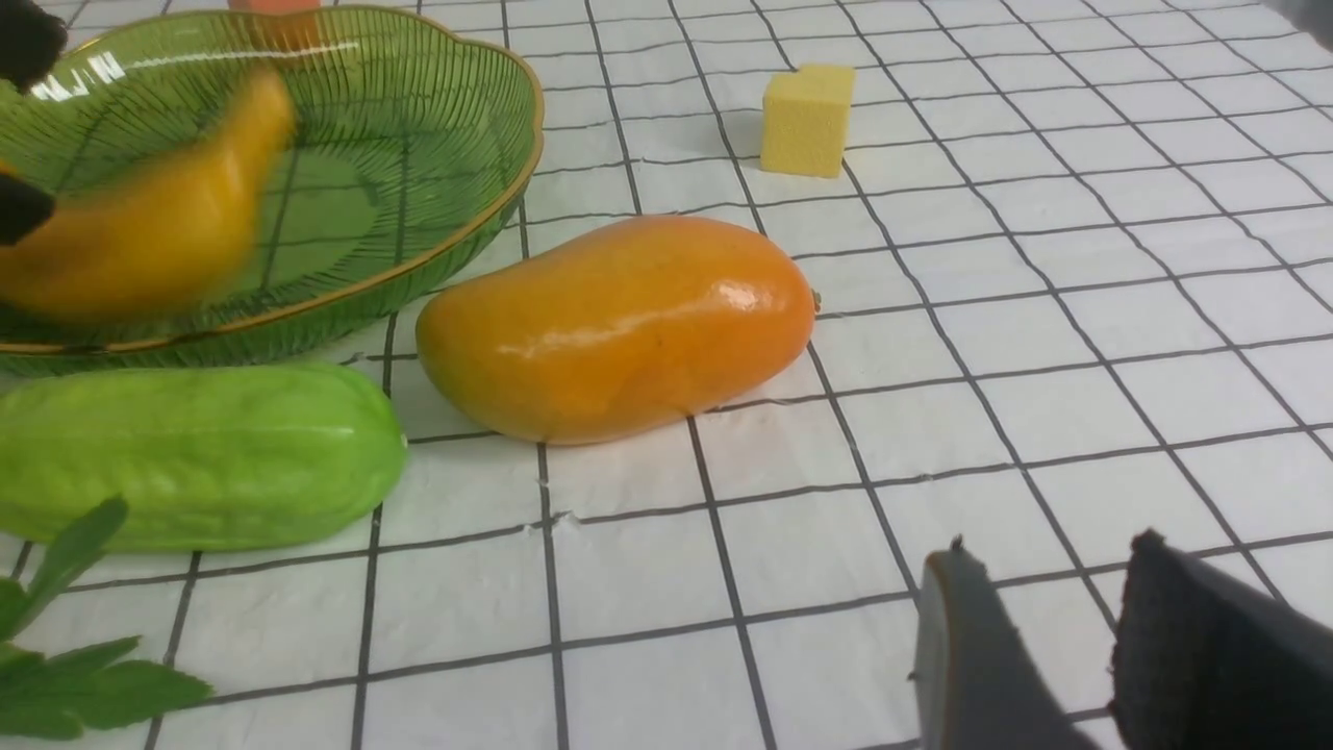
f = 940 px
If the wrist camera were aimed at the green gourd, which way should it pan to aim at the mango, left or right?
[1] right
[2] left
1
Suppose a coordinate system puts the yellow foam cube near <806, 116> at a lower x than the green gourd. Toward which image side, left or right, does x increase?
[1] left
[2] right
1
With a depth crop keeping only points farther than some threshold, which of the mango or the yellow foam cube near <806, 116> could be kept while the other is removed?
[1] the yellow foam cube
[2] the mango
1
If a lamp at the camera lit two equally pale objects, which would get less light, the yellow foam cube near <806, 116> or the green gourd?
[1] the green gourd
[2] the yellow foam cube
2
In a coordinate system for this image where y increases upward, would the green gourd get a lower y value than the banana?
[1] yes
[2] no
1
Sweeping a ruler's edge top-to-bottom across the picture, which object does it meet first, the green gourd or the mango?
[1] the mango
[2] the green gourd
1
